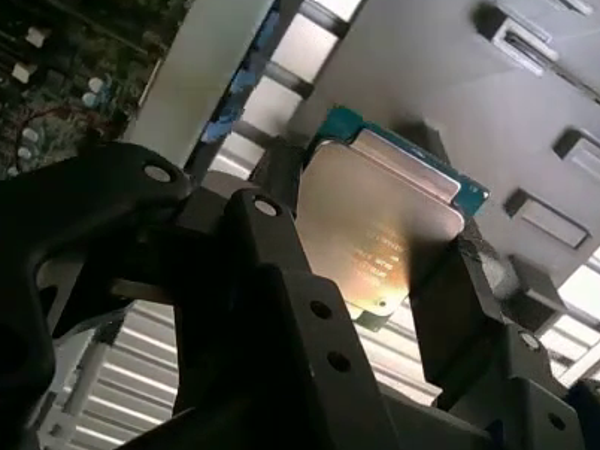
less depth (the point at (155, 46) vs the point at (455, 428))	The point at (455, 428)
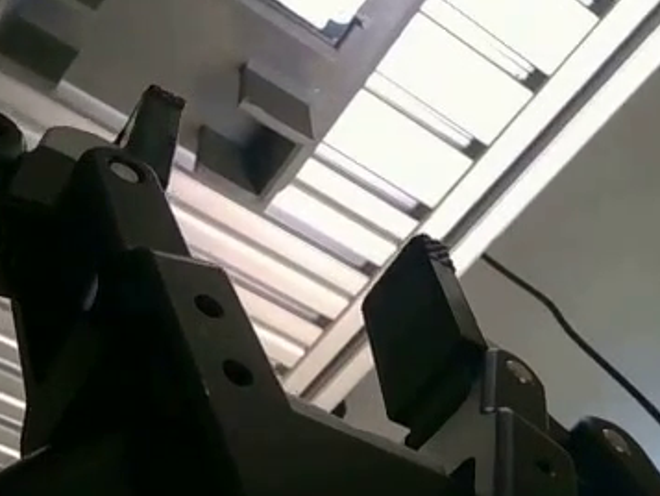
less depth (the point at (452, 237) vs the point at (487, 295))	The point at (452, 237)
